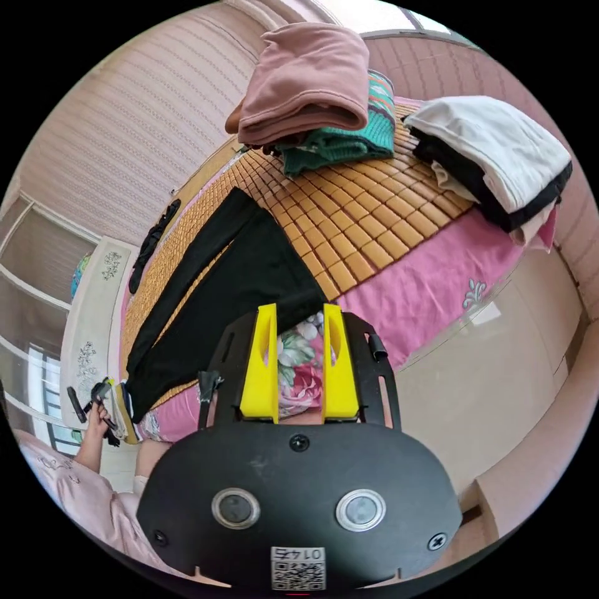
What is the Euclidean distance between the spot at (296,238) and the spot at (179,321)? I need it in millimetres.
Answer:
343
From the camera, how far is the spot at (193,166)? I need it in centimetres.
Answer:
117.6
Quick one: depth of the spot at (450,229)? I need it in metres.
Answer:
0.149
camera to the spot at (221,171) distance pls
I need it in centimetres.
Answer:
65.8
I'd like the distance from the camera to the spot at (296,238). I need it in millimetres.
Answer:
260
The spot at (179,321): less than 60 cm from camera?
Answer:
yes
